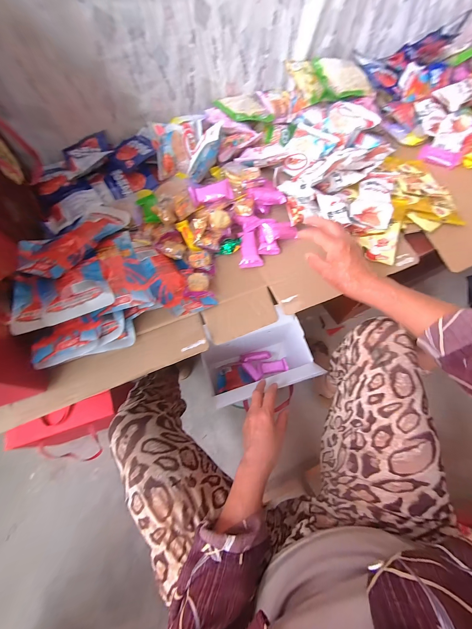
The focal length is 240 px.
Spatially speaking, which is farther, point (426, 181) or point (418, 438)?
point (426, 181)

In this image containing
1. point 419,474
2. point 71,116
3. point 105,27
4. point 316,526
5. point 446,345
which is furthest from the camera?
point 71,116

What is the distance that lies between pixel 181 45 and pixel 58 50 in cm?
25.1

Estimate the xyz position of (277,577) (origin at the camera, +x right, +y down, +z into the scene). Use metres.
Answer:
(0.052, 0.335, 0.302)

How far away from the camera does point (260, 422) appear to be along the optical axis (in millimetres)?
424

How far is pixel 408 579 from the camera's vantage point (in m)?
0.212

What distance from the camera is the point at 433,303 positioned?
295mm

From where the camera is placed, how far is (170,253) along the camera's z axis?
461 millimetres

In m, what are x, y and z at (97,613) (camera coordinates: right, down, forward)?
(-0.355, 0.766, 0.608)

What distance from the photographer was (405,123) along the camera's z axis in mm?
628

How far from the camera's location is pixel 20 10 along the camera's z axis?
413mm

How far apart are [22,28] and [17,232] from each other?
14.55 inches

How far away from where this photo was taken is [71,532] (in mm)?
716

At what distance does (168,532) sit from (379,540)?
287mm

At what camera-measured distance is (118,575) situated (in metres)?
0.642

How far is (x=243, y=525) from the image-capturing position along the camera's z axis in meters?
0.330

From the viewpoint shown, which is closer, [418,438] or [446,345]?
[446,345]

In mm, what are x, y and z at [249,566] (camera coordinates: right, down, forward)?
(18, 329, 310)

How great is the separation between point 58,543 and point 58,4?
130.2cm

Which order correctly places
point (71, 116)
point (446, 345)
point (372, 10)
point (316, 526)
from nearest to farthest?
point (446, 345) < point (316, 526) < point (71, 116) < point (372, 10)

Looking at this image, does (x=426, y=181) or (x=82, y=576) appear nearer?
(x=426, y=181)

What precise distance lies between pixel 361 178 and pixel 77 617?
125.3 centimetres
